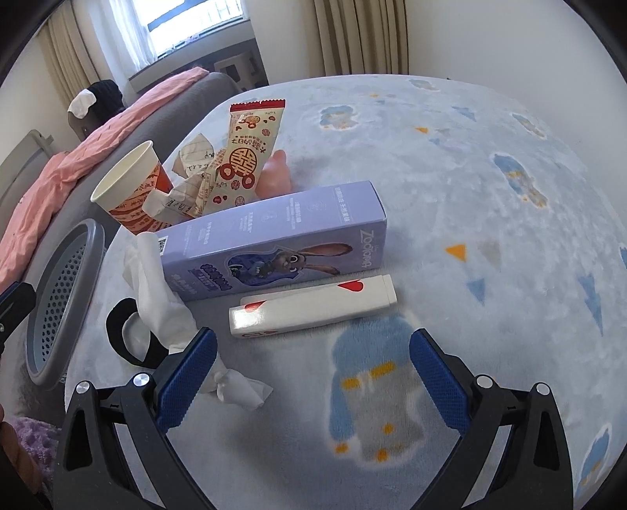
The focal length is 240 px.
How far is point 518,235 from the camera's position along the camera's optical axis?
13.7 cm

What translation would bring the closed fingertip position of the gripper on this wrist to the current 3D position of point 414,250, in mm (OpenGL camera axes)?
(65, 45, -18)

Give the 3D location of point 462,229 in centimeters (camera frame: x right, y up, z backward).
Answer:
(10.7, 2.4, -14.9)

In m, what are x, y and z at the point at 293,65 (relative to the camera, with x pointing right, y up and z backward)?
(-0.153, 1.481, -1.358)

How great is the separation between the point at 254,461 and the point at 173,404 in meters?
0.066

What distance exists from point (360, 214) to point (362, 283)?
3.6 centimetres

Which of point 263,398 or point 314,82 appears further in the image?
point 314,82

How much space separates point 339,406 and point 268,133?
18.5 cm

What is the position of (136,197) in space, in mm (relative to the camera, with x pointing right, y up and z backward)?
(-134, 49, -141)

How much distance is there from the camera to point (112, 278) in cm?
18.3

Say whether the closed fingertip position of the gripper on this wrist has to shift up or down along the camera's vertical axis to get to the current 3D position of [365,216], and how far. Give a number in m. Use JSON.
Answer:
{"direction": "up", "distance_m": 0.059}

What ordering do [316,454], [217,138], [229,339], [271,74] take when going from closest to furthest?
[316,454] < [229,339] < [217,138] < [271,74]

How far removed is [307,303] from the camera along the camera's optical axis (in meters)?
0.125

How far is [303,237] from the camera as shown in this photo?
0.375 ft

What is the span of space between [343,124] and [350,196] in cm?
19.0

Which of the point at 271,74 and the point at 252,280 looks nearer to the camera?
the point at 252,280

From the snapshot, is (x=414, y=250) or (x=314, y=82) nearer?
(x=414, y=250)

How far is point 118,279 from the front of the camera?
0.181 metres

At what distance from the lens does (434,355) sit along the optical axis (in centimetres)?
8.3

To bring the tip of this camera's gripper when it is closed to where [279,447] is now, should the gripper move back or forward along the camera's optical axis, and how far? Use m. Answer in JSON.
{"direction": "back", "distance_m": 0.032}

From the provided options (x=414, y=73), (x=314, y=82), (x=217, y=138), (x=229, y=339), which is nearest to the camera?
(x=229, y=339)

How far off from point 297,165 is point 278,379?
185 mm

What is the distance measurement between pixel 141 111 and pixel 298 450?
0.844 metres

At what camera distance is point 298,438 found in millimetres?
99

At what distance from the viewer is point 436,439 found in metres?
0.085

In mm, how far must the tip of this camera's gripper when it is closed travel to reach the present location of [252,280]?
47

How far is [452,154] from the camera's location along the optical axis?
19.9 centimetres
